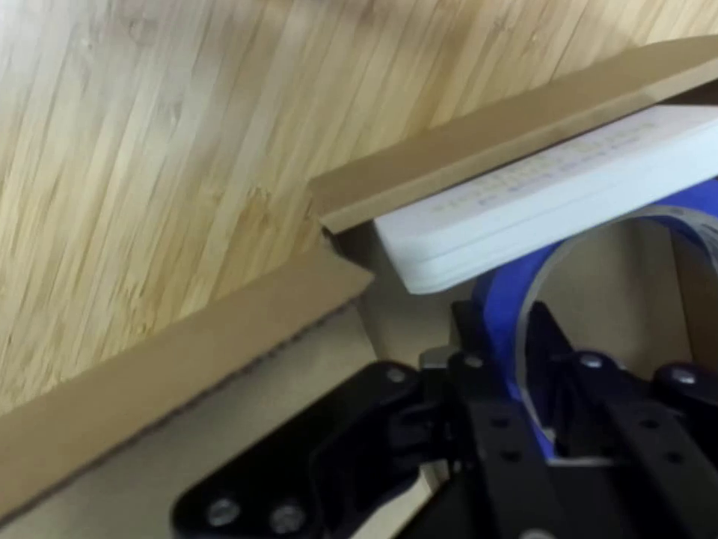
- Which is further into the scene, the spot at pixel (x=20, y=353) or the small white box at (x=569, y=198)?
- The spot at pixel (x=20, y=353) is the more distant one.
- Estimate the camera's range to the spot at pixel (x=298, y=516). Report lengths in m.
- It's about 0.086 m away.
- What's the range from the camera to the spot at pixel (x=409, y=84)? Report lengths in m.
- Looks like 0.211 m.
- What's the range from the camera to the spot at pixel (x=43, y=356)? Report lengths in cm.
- 23.1 cm.
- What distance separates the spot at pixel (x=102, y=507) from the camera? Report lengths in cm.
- Approximately 13.7 cm.
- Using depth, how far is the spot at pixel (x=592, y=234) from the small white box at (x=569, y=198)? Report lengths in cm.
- Roughly 11.7 cm in a straight line.
